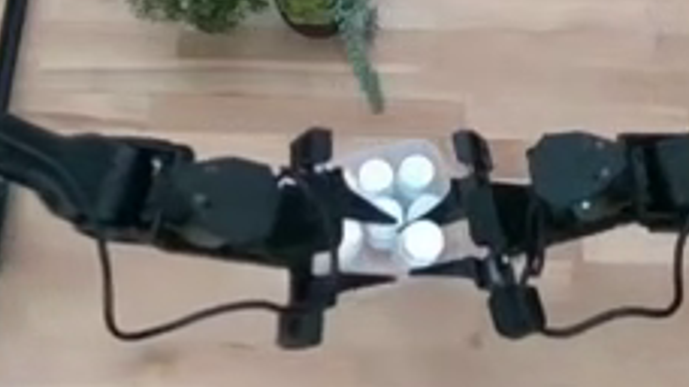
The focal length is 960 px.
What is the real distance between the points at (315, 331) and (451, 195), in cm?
19.0
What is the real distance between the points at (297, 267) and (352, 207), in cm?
7.3
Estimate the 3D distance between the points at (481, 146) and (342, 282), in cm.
18.5
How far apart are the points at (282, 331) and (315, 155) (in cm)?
14.6
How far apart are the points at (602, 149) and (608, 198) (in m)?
0.046
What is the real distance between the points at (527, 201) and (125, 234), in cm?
34.0
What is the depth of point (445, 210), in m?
0.881
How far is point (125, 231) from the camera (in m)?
0.717
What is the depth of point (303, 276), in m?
0.797
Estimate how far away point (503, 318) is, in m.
0.821
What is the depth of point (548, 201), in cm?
83.1
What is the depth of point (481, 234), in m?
0.796
